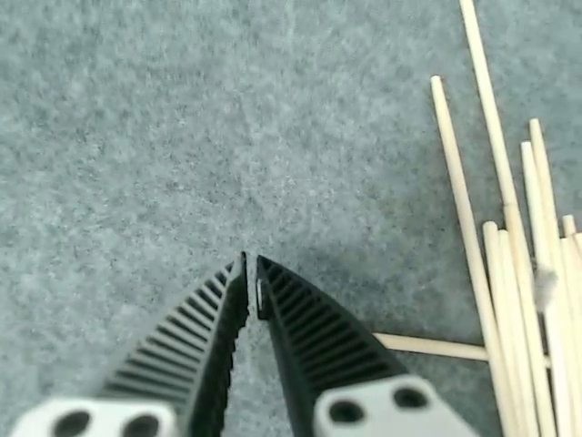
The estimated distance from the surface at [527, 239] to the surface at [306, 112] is 10.8cm.
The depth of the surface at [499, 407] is 15.9cm.
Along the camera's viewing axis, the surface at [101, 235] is 16.0cm out.
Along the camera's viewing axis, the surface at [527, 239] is 17.5cm out.
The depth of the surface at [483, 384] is 16.2cm.
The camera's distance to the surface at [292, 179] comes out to 16.9cm.
